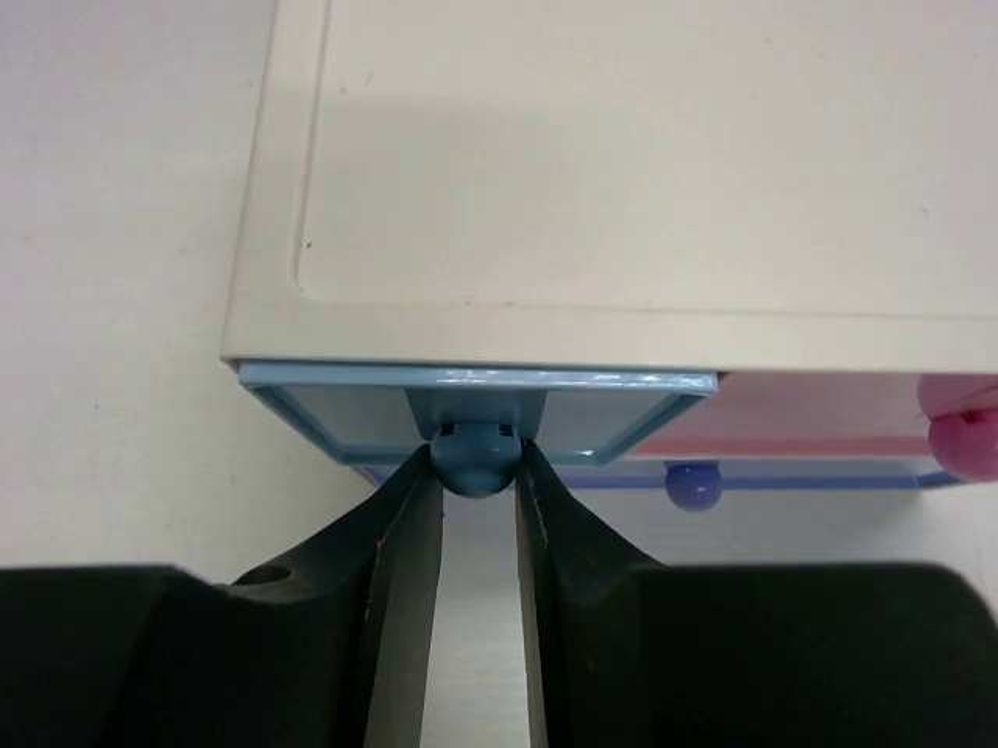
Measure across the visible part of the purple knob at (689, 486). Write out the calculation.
Actual size ≈ 2.1 cm
Edge pixels: (666, 486), (722, 486)
Size in the image = 722 − 666 = 56 px
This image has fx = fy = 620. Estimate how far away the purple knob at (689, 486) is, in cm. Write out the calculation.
Distance = focal length × actual size ÷ size in the image = 620 × 2.1 ÷ 56 = 23.2 cm
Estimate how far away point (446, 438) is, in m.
0.126
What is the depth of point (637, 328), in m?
0.098
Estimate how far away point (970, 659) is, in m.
0.030
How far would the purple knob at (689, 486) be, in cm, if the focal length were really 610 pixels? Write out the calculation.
Distance = focal length × actual size ÷ size in the image = 610 × 2.1 ÷ 56 = 22.9 cm
